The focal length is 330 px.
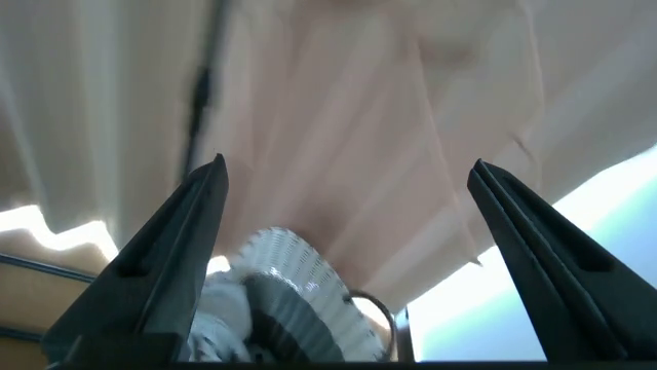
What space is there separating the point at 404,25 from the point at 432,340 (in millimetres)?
913

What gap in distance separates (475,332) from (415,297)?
283 millimetres

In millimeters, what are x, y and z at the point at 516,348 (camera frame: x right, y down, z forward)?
(473, 402, 816)

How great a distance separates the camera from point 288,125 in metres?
0.722

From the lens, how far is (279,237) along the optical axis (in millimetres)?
764

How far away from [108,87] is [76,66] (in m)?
0.064

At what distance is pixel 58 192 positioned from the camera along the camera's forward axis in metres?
0.825

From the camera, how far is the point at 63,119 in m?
0.647

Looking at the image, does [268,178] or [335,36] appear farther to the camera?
[268,178]

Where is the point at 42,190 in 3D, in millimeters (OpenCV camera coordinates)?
(-715, 10, 831)

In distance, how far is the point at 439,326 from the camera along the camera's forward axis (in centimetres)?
102.9

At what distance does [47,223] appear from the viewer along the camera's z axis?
34.98 inches

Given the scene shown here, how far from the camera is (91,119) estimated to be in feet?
2.213

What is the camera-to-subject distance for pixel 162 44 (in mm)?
570

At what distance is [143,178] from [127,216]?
19.6 centimetres

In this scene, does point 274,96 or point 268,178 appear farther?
point 268,178

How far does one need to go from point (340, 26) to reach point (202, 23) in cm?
22.7

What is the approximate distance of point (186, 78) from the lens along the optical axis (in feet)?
2.023

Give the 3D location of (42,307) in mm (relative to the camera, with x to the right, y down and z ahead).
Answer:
(-685, 293, 796)

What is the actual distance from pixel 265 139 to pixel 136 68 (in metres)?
0.278

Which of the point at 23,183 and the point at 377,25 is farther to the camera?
the point at 23,183
